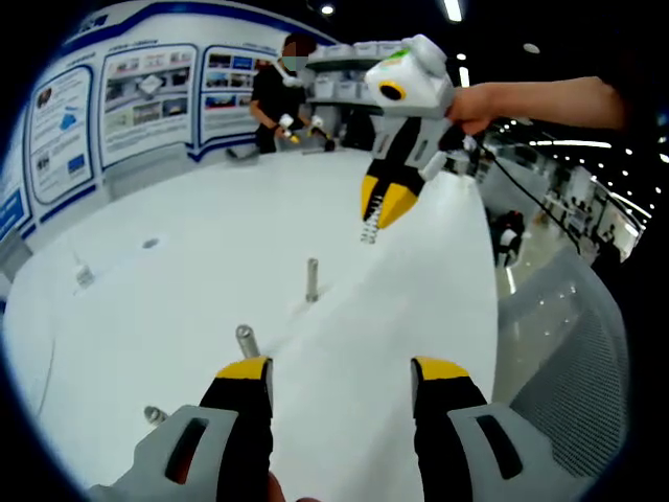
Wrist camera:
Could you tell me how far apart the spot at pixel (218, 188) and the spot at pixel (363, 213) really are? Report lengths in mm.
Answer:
584
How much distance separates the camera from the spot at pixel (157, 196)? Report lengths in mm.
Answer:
558
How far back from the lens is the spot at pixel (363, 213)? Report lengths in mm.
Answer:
227
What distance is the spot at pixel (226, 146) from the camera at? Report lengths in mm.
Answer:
1956
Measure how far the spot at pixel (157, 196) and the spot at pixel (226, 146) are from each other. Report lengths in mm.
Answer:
1791
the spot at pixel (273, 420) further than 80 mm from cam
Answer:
yes
